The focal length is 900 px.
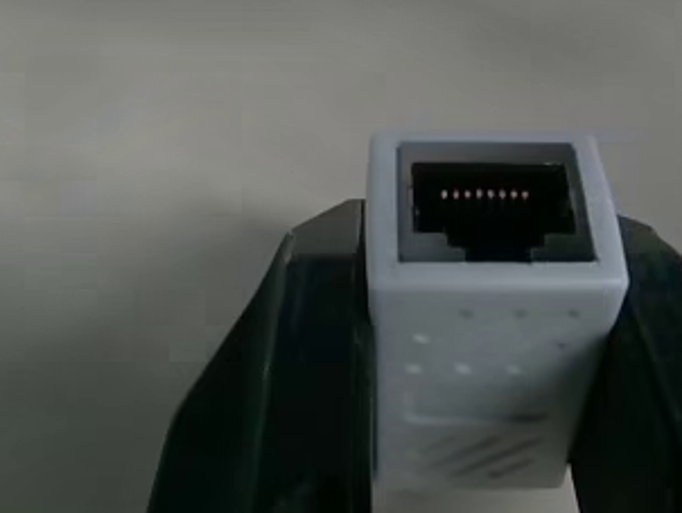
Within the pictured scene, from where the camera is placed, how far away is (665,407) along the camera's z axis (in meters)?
0.063

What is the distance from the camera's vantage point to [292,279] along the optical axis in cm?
7.6

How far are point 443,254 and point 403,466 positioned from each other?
2.4 centimetres

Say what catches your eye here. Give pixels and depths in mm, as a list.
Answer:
- white coupler (479, 294): 69 mm

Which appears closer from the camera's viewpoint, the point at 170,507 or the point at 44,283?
the point at 170,507

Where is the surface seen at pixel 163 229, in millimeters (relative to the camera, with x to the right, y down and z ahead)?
(-23, -4, 116)

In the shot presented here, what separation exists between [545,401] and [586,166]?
21 millimetres

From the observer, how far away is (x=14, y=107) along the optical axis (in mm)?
122

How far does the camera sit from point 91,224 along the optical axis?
11.5 cm

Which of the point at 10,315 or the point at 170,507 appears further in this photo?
the point at 10,315

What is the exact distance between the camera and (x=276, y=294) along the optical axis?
74 millimetres

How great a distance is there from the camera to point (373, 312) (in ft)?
0.235

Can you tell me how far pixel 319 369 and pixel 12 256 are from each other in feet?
0.196

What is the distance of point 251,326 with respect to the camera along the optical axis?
72 millimetres

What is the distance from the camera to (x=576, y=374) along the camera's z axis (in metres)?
0.076

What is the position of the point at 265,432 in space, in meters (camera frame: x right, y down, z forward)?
(-0.005, 0.012, 0.063)
